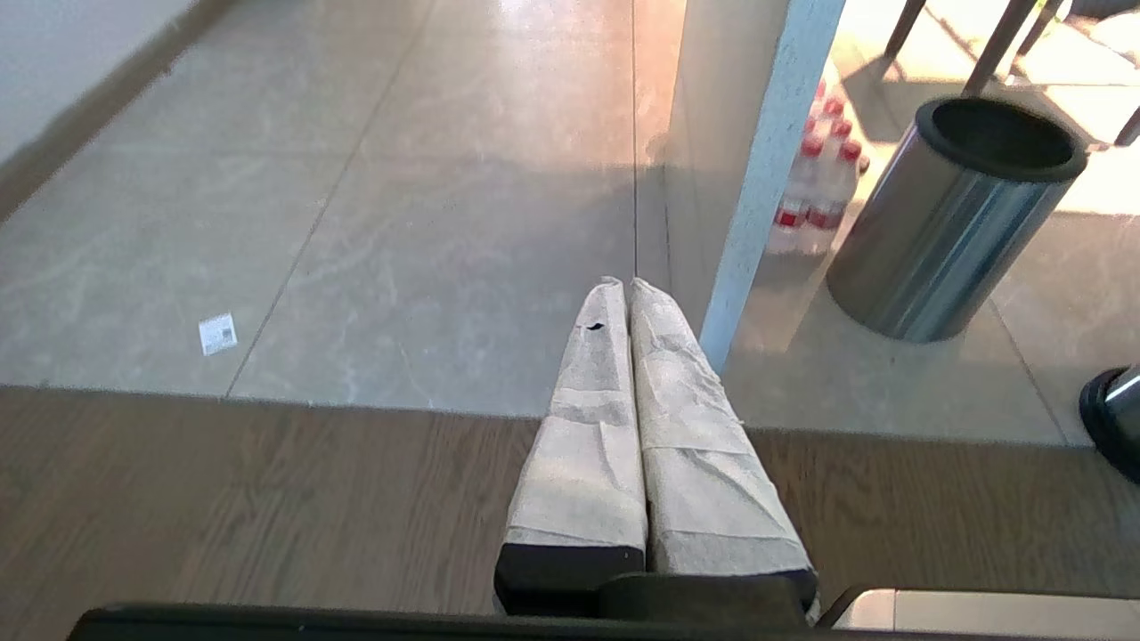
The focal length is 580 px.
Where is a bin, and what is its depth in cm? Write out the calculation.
Location: (924, 225)
Endpoints: (880, 179), (1015, 255)
Size in pixels = √((1015 − 880)² + (255 − 179)²) = 155 px
True size ≈ 21.5 cm
Distance from the camera = focal length × true size ÷ size in pixels = 580 × 21.5 ÷ 155 = 80.5 cm
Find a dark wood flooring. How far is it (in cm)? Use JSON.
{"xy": [183, 499], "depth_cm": 79.2}
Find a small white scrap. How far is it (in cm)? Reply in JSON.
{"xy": [215, 328], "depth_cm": 97.9}
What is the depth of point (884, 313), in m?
0.947
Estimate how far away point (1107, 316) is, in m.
1.005
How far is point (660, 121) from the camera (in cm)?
138.9
